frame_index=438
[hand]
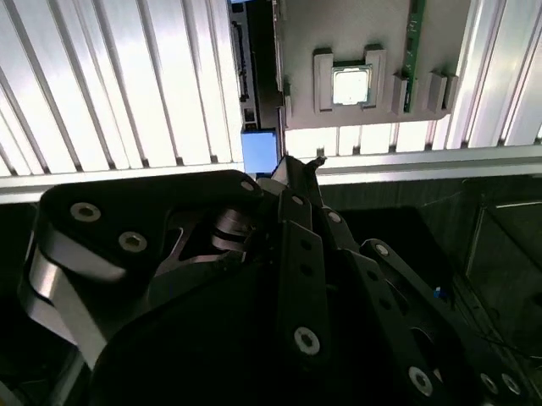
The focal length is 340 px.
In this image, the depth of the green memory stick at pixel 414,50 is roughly 11.3in.
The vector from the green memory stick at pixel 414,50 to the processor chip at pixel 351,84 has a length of 2.3in.
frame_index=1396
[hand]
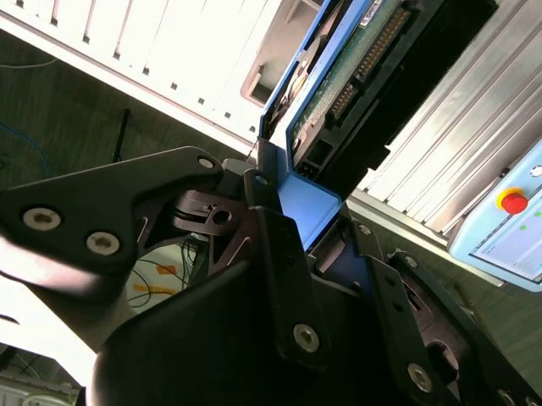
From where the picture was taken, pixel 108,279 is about 2.6in away.
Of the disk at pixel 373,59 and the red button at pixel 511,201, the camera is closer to the disk.
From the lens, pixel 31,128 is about 53.3in away.
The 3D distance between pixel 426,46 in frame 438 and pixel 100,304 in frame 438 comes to 13.3in.
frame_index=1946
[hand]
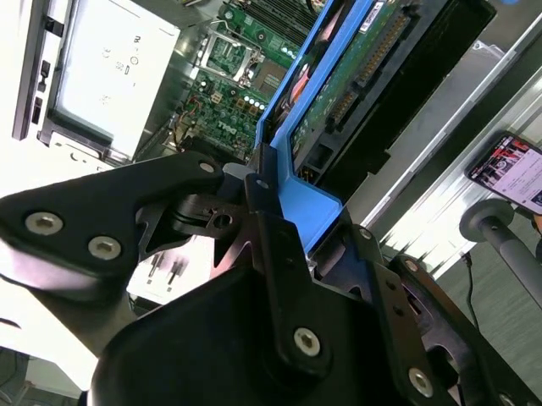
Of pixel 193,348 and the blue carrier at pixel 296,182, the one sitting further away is the blue carrier at pixel 296,182.
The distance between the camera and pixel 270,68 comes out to 16.1in.
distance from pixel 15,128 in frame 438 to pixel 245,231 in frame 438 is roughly 14.8in
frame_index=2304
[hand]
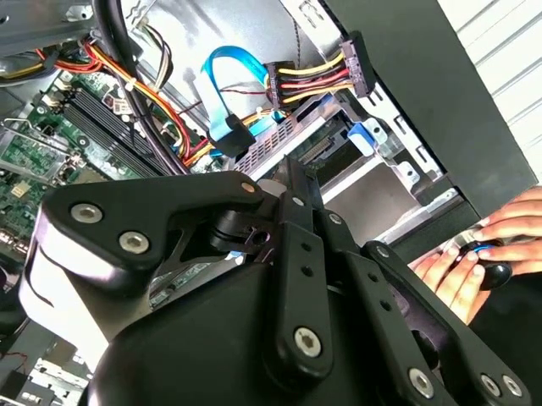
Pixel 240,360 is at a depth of 2.4in.
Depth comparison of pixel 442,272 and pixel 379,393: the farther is pixel 442,272.
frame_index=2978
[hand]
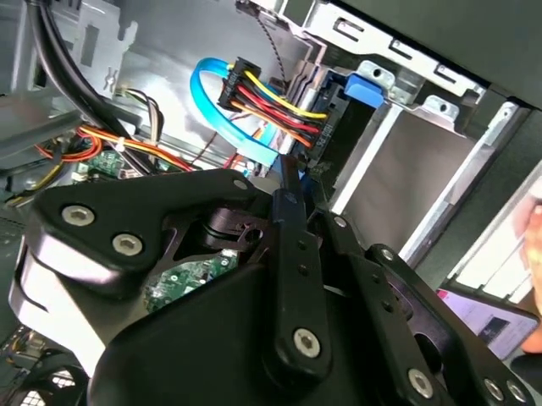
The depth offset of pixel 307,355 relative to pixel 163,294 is -12.2in.
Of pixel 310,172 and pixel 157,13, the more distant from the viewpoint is pixel 157,13.
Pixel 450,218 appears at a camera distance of 6.3in.
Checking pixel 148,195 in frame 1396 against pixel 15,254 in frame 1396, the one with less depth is pixel 15,254 in frame 1396.
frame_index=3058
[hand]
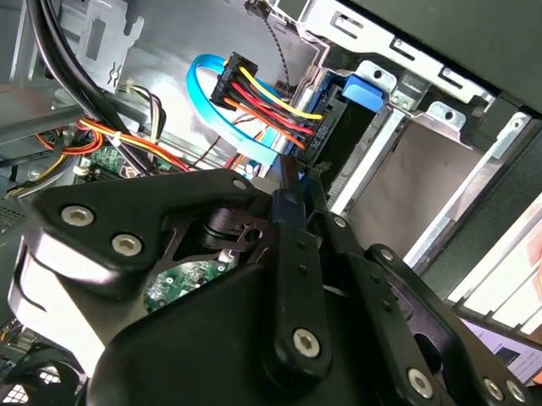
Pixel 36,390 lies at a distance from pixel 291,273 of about 14.0in.
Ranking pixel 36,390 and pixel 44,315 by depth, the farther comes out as pixel 36,390.
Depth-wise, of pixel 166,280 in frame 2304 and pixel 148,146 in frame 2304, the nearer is pixel 148,146 in frame 2304.
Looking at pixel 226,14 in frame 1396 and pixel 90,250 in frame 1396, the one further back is pixel 226,14 in frame 1396.
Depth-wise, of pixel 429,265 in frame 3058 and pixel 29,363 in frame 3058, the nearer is pixel 429,265 in frame 3058.
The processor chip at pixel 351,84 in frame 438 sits 12.3in from the camera.
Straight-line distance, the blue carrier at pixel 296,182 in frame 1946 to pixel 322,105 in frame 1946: 1.4in.
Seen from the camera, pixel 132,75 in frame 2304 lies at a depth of 8.6in.
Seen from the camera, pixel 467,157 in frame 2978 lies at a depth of 6.1in.
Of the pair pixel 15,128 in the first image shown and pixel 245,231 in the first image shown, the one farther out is pixel 15,128 in the first image shown.
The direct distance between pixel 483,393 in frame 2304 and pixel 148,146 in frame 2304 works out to 12.5in.
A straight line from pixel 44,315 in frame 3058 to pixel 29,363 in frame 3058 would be 12.9in long.
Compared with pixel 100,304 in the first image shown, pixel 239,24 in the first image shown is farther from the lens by 3.8in.
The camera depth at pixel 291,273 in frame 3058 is 3.1in.
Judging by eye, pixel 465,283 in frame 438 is 51.5in from the camera.
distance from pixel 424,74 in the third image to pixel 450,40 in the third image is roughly 0.5in
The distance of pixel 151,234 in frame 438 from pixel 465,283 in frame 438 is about 59.0in.
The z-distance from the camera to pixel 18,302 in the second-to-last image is 3.1in.
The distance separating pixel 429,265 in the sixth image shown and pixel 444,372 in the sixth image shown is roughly 2.9in.
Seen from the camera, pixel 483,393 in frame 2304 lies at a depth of 3.0in.
